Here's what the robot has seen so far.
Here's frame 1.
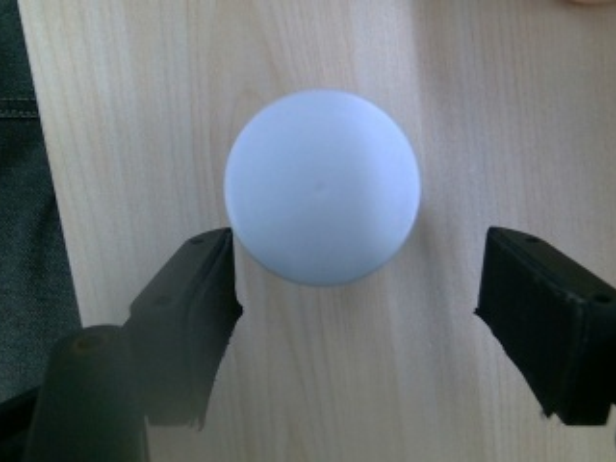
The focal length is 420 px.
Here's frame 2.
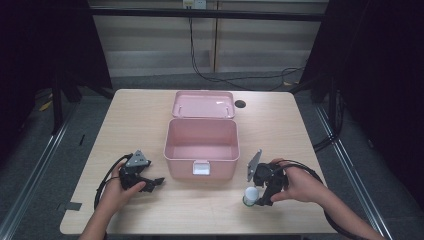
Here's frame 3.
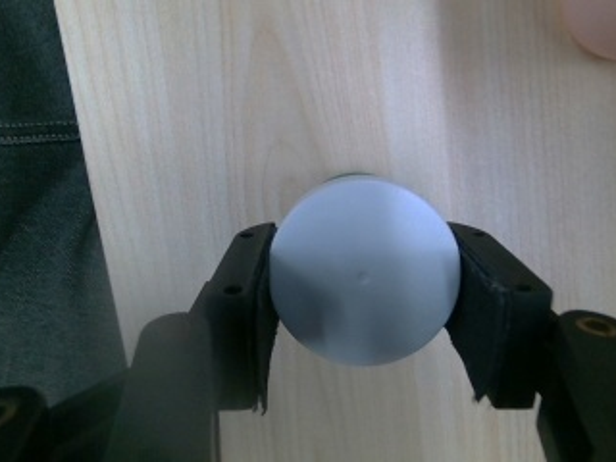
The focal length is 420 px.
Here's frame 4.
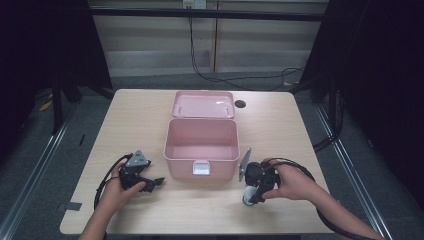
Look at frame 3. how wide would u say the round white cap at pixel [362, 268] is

0.034 metres.

